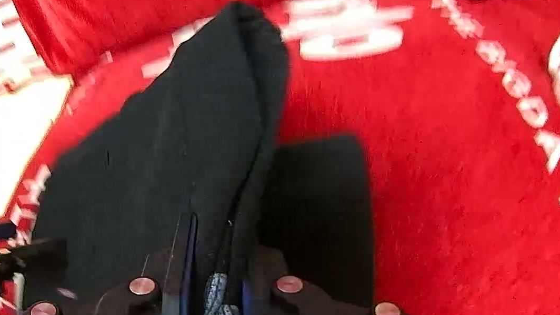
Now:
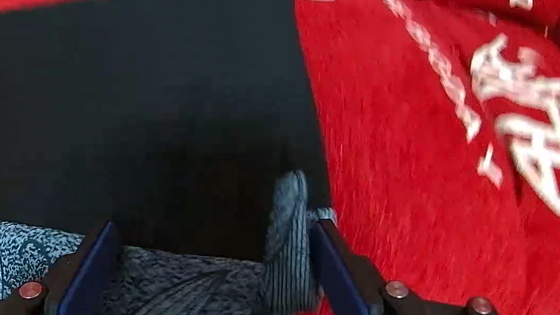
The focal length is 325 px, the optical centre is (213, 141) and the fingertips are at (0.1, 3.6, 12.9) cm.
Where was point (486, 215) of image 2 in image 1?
out of view
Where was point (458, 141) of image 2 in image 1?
[540, 179]
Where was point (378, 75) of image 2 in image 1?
[454, 127]
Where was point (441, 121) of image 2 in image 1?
[522, 161]
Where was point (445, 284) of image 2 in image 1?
out of view
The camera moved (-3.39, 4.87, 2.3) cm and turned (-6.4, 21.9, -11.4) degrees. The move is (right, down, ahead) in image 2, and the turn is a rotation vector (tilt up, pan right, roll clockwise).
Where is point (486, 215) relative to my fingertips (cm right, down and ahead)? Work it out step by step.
Same point in image 1: out of view, so can't triangulate
Depth ~ 17.9 cm
Right of the camera ~ 21.1 cm
Down from the camera ~ 5.7 cm
From the fingertips = (right, down, depth) - fingertips = (21.1, 5.7, 17.9) - (0.1, 3.6, 12.9) = (21.0, 2.1, 5.0) cm
Is that point where the fingertips would close? no
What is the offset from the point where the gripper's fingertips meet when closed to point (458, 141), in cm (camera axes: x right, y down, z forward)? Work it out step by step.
Same point in image 1: (540, 179)
Lens distortion: too large to triangulate
Depth ~ 21.1 cm
Right of the camera ~ 20.2 cm
Down from the camera ~ 0.0 cm
From the fingertips = (right, down, depth) - fingertips = (20.2, 0.0, 21.1) - (0.1, 3.6, 12.9) = (20.1, -3.6, 8.2) cm
Is that point where the fingertips would close? no
